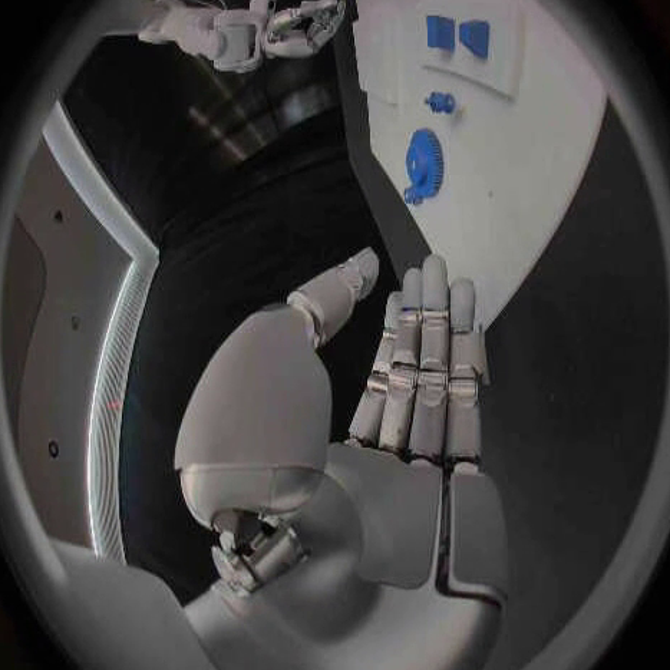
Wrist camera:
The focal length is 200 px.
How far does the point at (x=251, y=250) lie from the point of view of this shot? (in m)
1.120 meters, roughly.
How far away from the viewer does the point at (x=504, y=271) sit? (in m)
Around 0.111 meters.
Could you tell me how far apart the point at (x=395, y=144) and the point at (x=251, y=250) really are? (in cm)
I'd say 108.6 centimeters.
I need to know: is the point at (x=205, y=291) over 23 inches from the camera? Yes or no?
Yes.
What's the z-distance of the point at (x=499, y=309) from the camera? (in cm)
The depth is 12.5 centimeters.
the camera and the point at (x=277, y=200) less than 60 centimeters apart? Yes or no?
No.
